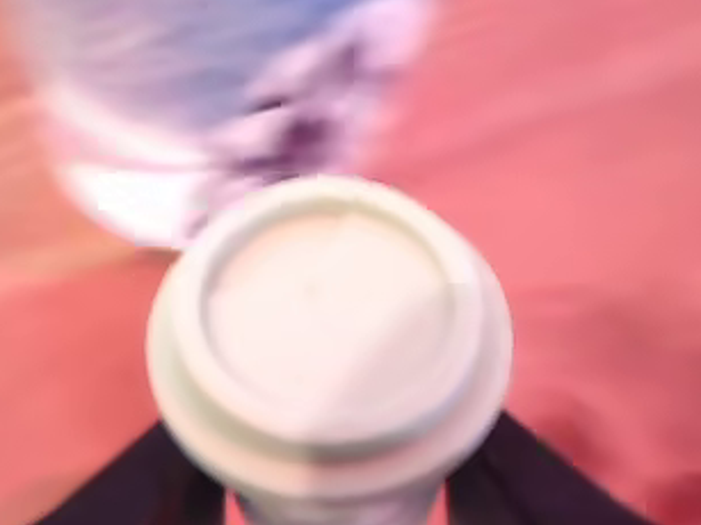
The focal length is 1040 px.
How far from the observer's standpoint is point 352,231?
0.102m

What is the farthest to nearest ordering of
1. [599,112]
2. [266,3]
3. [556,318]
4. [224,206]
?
[599,112] > [556,318] > [224,206] > [266,3]

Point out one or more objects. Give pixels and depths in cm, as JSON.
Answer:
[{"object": "coffee capsule", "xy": [327, 366], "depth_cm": 9.3}]

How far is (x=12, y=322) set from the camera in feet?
0.626

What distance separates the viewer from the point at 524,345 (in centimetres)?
20.6

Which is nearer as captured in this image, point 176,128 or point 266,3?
point 266,3

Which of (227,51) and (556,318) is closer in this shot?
(227,51)

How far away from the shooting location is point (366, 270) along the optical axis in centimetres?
10.0

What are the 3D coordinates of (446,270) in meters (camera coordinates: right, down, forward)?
(0.009, 0.001, 0.099)

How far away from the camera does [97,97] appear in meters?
0.164

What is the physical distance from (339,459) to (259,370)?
0.034ft

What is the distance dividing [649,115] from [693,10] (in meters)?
0.040

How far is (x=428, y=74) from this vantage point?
23.9 cm

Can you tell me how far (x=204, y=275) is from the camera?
9.7cm

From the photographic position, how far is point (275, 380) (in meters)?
0.093

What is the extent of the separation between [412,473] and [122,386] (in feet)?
0.352

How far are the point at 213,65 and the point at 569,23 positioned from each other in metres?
0.132

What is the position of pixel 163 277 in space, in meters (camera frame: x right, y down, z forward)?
(-0.036, 0.003, 0.201)
